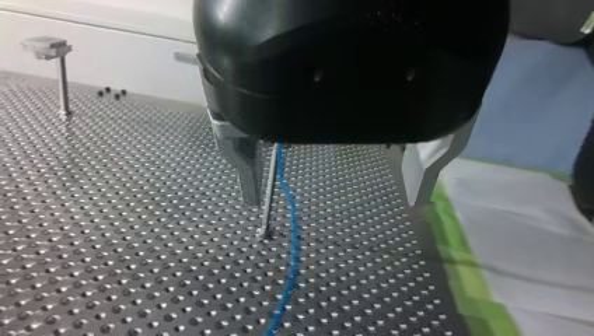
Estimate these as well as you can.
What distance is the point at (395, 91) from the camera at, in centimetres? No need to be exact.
Approximately 8 cm.
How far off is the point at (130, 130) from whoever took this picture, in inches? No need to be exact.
It's 25 in away.
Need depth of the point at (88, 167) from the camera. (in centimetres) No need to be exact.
Approximately 53 cm.
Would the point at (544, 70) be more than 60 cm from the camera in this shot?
yes
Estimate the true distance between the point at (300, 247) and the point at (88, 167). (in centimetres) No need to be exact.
About 29 cm.
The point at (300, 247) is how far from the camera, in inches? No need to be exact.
Roughly 18 in.
